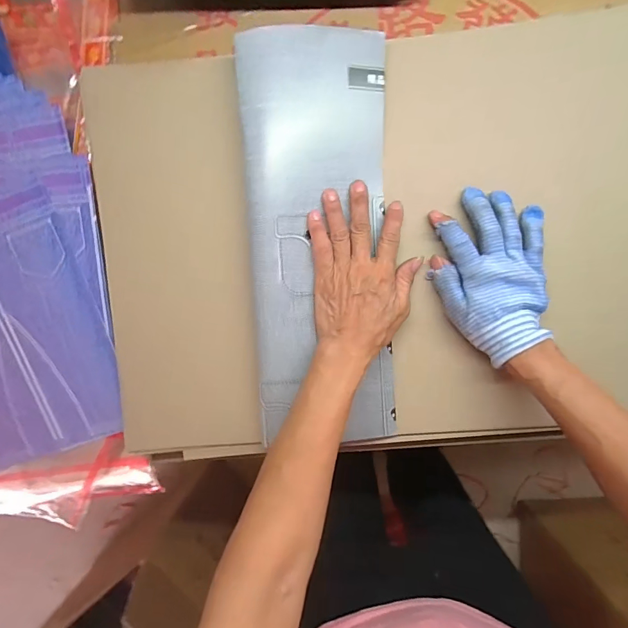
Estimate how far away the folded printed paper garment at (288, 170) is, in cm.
37.3
